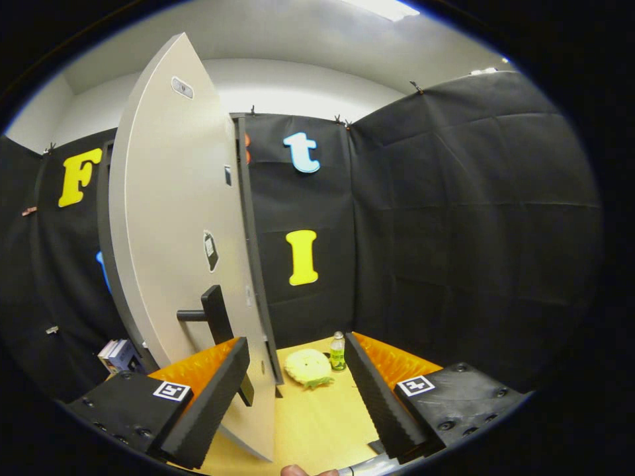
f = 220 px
* **pixel x=303, y=281 z-depth:** 1.023m
* **pixel x=341, y=258 camera range:** 1.122m
* **depth reading for pixel x=271, y=244:** 0.953m
* **pixel x=346, y=204 depth from viewpoint:** 1.134m
